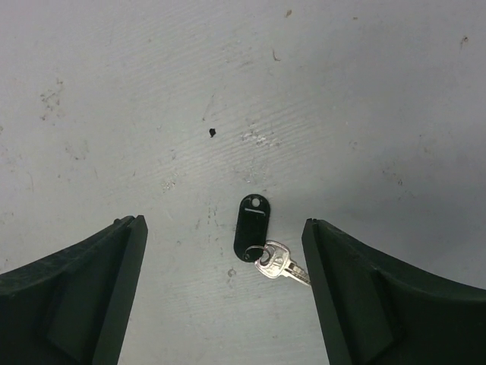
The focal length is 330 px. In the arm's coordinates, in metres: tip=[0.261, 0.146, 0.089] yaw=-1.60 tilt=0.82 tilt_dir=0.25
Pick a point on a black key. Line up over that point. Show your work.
Black key: at (252, 226)
Where the gripper would land: (260, 197)
Error right in the picture ≈ -0.005 m
Error up in the picture ≈ -0.021 m
Picture right, in the arm's axes = (cos(yaw), sin(yaw)) = (cos(-1.60), sin(-1.60)) = (-0.029, -1.000)
Picture up, in the arm's axes = (-sin(yaw), cos(yaw)) = (1.000, -0.029)
Move = error right × picture right + error up × picture up = -0.005 × (-0.029, -1.000) + (-0.021) × (1.000, -0.029) = (-0.021, 0.006) m
Target = tip + move = (0.261, 0.146) + (-0.021, 0.006) = (0.240, 0.152) m
Length of the move = √((-0.021)² + 0.006²) = 0.022 m
Lined up already (within 0.02 m)? 0.022 ≥ 0.02, so no
